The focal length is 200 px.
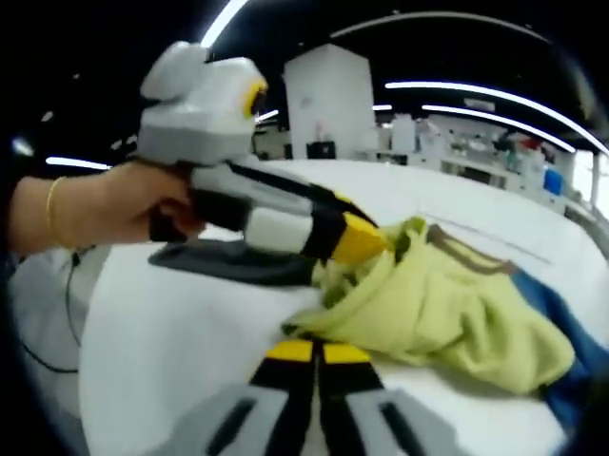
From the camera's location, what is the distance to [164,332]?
0.458ft

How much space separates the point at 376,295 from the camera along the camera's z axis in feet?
0.330

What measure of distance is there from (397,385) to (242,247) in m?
0.230

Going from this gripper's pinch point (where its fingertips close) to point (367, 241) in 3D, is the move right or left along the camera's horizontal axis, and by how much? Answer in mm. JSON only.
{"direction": "right", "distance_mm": 23}

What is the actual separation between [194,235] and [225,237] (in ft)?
0.649

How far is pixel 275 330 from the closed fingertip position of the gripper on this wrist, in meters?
0.046

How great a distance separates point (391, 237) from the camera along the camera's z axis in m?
0.135

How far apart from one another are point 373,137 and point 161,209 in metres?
2.612

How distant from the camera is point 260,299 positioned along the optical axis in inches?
7.10

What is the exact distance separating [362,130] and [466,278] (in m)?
3.182

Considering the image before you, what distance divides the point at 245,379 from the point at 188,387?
46mm

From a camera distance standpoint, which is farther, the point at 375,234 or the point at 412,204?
the point at 412,204

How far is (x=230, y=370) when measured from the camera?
0.113 meters

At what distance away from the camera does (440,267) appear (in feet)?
0.601

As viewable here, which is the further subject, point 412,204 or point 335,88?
point 335,88

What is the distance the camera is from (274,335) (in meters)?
0.142

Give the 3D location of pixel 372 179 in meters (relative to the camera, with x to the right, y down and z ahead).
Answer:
(0.197, -0.222, 0.608)

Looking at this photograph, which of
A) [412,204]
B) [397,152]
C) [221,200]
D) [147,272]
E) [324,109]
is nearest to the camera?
[221,200]

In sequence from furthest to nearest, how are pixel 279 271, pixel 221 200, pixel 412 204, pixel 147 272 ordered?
pixel 412 204 → pixel 147 272 → pixel 279 271 → pixel 221 200

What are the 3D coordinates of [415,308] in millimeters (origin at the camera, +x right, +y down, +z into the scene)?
(58, 35, 99)

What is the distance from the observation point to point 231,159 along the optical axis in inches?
4.42

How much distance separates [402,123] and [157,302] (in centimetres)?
250.1

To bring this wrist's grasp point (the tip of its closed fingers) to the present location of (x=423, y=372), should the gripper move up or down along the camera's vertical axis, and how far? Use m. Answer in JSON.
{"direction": "down", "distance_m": 0.028}

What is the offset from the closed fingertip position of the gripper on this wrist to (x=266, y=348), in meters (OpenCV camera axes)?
(-0.045, 0.020, 0.005)

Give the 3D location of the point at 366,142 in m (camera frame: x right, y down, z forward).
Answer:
(0.704, -1.343, 2.265)

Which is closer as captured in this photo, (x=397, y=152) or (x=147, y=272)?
(x=147, y=272)

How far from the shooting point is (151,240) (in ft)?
0.365
